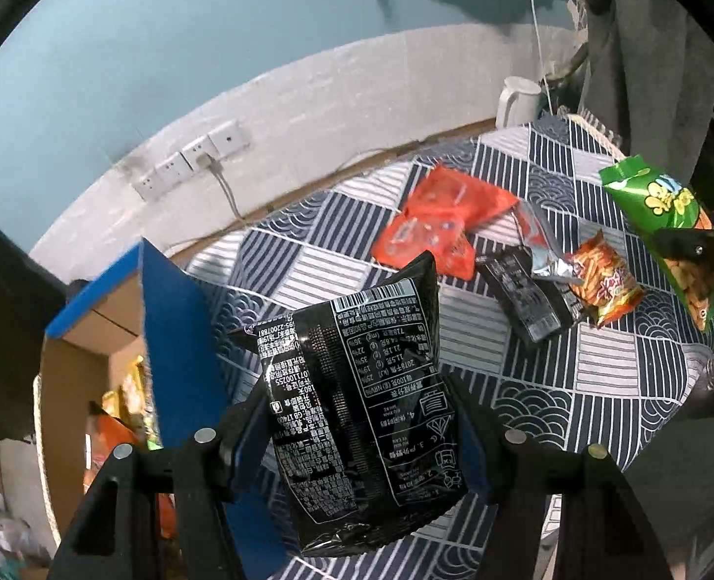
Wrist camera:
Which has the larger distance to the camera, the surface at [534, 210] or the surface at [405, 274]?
The surface at [534, 210].
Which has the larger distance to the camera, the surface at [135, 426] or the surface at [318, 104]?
The surface at [318, 104].
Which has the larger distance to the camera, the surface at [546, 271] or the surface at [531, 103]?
The surface at [531, 103].
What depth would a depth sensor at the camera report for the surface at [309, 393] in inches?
Approximately 3.7 inches.
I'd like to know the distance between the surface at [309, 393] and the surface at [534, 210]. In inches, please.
Approximately 11.8 inches.
